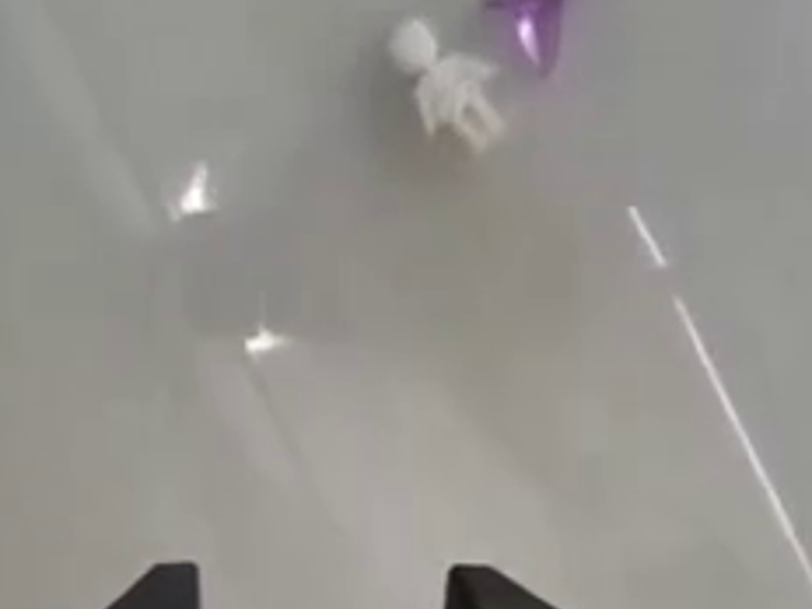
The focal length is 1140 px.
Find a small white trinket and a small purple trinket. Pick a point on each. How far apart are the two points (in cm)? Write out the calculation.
Small white trinket: at (449, 75), depth ≈ 26.7 cm
Small purple trinket: at (530, 1), depth ≈ 26.6 cm
Offset in the image plane ≈ 2.6 cm
Depth offset = 26.7 - 26.6 = 0.1 cm
Distance = √(offset in the image plane² + depth offset²) = √(2.6² + 0.1²) = 2.6 cm
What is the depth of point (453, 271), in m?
0.282
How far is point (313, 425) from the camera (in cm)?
29.5
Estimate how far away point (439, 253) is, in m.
0.282
